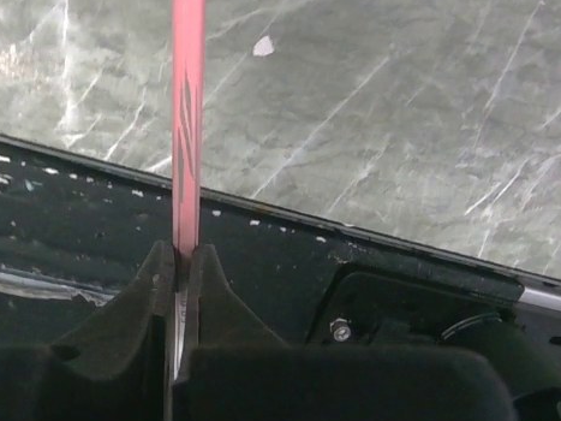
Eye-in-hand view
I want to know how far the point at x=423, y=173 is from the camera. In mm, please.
280mm
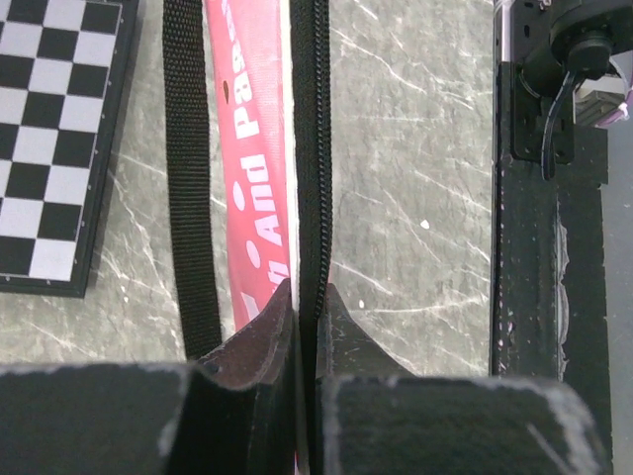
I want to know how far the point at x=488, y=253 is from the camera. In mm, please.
442mm
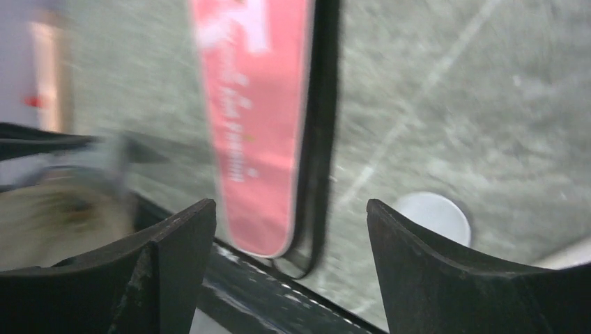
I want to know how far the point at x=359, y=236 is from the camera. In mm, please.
301mm
